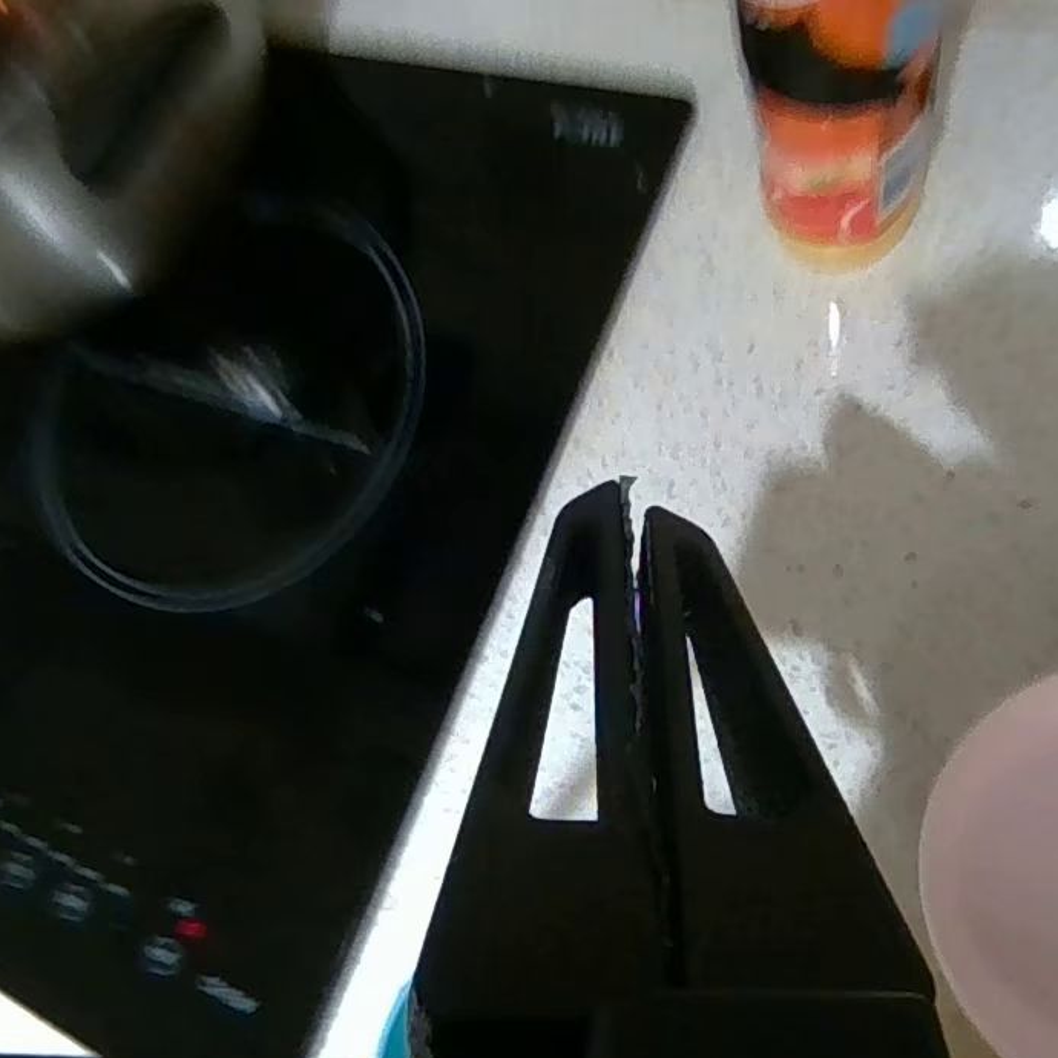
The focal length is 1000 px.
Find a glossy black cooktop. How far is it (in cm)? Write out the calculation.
Location: (181, 577)
Opposite edges: (3, 988), (379, 64)
Apparent span = √((379 − 3)² + (988 − 64)²) = 998 px
Actual span ≈ 40.7 cm
Distance from the camera = focal length × actual span ÷ apparent span = 1000 × 40.7 ÷ 998 = 40.8 cm
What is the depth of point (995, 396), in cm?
33.6
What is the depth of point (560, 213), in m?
0.394
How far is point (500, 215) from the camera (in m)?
0.401
